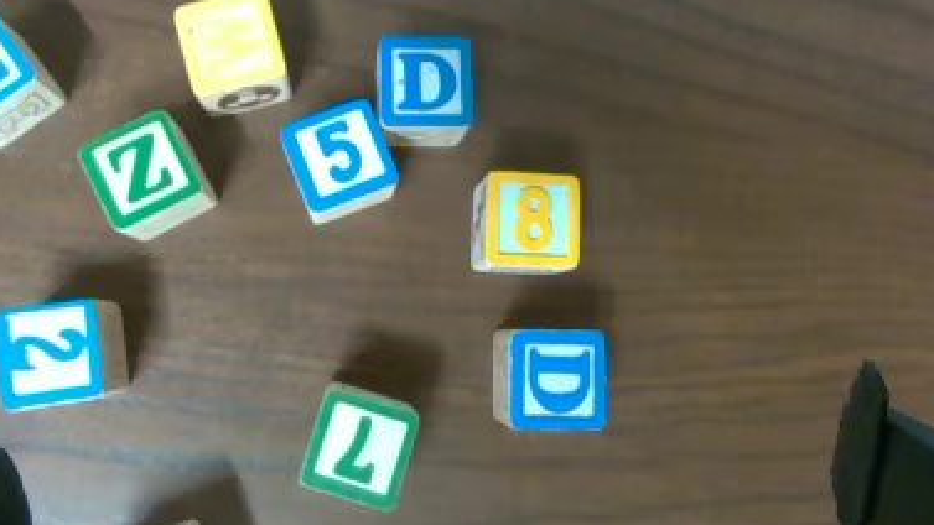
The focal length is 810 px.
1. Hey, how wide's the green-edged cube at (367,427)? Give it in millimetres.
30mm
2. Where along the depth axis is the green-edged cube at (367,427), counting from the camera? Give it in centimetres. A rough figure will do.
24cm
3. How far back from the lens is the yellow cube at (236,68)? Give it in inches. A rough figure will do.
10in
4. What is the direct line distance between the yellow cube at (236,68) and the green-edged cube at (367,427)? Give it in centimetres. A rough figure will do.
12cm
